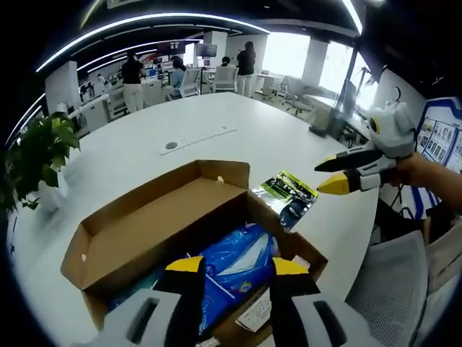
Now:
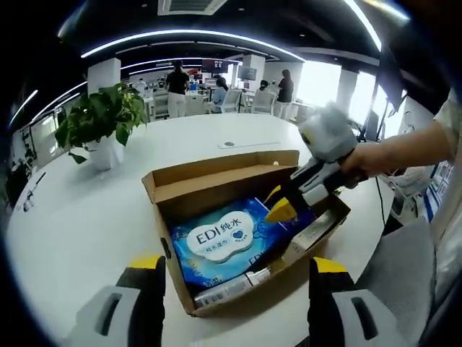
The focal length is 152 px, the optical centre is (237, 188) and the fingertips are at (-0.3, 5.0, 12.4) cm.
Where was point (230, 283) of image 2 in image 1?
out of view
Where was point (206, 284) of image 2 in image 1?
out of view
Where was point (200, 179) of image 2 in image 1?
[132, 220]
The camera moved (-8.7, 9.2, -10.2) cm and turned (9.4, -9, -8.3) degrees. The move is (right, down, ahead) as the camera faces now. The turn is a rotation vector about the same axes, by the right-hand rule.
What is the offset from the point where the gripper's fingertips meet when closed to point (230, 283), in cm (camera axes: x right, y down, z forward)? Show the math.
Match in image 1: out of view, so can't triangulate
Depth: about 17.4 cm
Right of the camera: about -1.0 cm
Down from the camera: about 12.5 cm
From the fingertips = (right, down, depth) - fingertips = (-1.0, 12.5, 17.4) - (-0.3, 5.0, 12.4) = (-0.7, 7.5, 5.0) cm
Between the fingers? no
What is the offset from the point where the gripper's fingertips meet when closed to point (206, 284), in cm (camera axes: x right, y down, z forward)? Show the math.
Match in image 1: out of view, so can't triangulate
Depth: about 16.8 cm
Right of the camera: about -4.2 cm
Down from the camera: about 12.6 cm
From the fingertips = (right, down, depth) - fingertips = (-4.2, 12.6, 16.8) - (-0.3, 5.0, 12.4) = (-3.9, 7.6, 4.4) cm
Between the fingers? no
